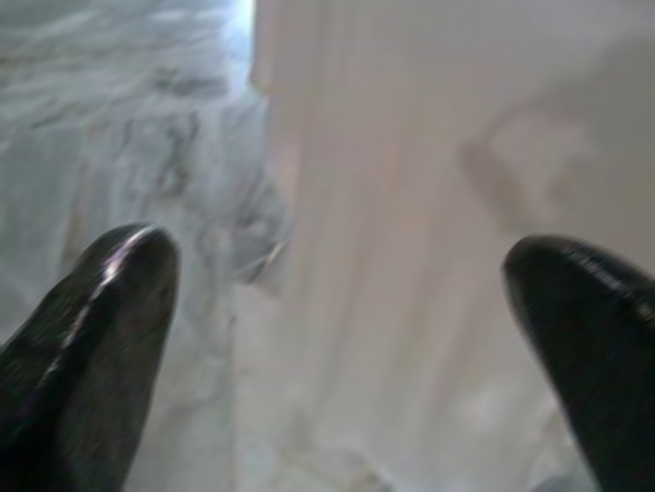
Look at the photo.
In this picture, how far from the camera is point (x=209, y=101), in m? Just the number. 1.16
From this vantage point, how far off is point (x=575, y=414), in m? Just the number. 0.08
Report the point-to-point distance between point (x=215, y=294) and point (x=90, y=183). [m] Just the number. 0.36
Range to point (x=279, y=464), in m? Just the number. 0.77
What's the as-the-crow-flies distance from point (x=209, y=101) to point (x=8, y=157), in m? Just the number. 0.42
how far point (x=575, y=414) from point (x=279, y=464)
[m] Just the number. 0.74
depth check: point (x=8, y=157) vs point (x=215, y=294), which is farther point (x=8, y=157)
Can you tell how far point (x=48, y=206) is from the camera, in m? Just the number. 1.00
